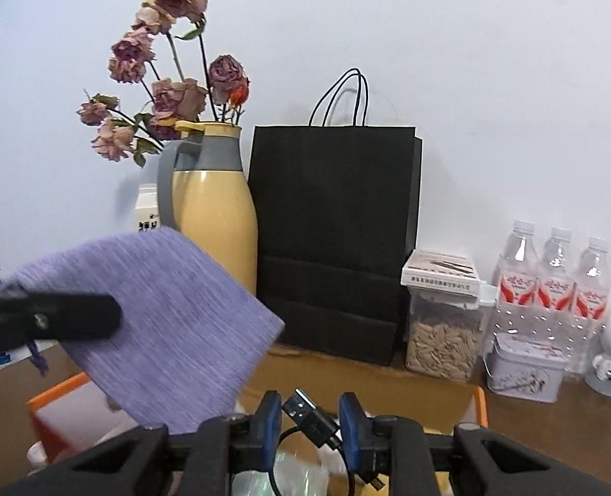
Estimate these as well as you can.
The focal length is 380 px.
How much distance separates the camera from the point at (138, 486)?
5.7 cm.
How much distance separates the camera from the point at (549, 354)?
40.5 cm.
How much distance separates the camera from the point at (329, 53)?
59.7 cm.
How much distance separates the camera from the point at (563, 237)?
46.0 cm.
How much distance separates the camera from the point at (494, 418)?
36.5 cm.
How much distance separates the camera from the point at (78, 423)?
25.2 cm.
